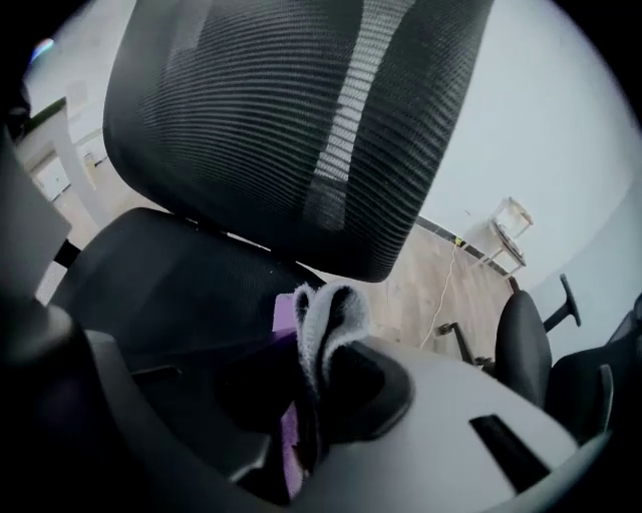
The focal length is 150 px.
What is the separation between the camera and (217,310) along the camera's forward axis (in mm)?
139

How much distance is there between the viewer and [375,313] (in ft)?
2.133

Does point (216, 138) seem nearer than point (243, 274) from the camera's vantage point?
Yes

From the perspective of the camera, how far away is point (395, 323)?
63.5cm

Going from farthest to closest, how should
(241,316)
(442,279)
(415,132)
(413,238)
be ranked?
(413,238), (442,279), (241,316), (415,132)

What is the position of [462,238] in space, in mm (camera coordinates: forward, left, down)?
(1152, -1356, -153)

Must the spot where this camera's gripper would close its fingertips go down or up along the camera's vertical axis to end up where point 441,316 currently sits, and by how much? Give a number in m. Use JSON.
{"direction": "down", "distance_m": 0.296}

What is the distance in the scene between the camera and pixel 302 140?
2.59 inches

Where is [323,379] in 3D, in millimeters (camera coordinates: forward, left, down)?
(79, -1, 78)

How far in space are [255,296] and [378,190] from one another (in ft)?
0.520

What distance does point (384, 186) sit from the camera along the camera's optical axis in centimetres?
6.5

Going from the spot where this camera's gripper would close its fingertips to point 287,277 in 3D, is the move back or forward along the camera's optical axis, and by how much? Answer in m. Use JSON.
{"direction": "forward", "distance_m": 0.080}

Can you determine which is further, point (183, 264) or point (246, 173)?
point (183, 264)

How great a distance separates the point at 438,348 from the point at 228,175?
3.185ft

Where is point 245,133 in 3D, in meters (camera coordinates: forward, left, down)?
(0.071, 0.046, -0.073)

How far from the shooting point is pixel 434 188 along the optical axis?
97.5 cm

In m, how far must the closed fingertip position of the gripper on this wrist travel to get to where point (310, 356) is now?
0.031

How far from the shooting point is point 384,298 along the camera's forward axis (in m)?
0.707

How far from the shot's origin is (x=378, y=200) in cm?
7.2

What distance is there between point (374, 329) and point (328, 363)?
2.061 feet

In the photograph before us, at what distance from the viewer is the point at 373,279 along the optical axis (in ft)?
0.458

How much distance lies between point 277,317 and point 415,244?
3.835ft

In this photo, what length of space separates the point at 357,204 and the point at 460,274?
1391 mm

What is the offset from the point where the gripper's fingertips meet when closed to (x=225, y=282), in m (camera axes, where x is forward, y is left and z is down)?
(0.056, 0.110, -0.020)

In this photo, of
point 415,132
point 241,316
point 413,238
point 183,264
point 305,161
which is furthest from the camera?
point 413,238

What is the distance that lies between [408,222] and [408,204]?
1.1cm

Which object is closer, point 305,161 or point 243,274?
point 305,161
